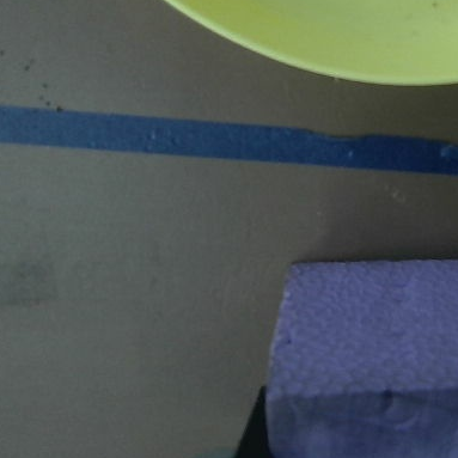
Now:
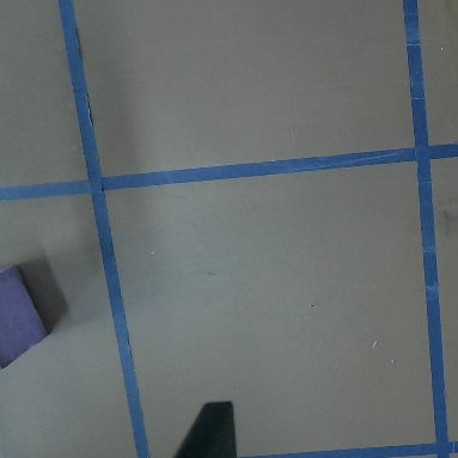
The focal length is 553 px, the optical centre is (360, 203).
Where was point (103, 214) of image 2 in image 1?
out of view
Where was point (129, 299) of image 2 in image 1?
out of view
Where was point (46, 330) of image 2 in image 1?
out of view
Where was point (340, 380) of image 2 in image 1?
out of view
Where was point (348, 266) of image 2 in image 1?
out of view
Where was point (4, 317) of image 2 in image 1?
out of view
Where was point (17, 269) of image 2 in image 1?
out of view
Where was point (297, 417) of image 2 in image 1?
out of view
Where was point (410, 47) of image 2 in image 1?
out of view
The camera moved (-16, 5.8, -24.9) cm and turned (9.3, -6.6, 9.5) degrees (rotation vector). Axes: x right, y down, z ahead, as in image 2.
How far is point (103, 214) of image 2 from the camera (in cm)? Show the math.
Match in image 1: out of view, so can't triangulate
Depth by eye ≈ 42.0 cm
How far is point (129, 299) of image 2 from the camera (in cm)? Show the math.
Match in image 1: out of view, so can't triangulate
Depth by eye ≈ 43.3 cm
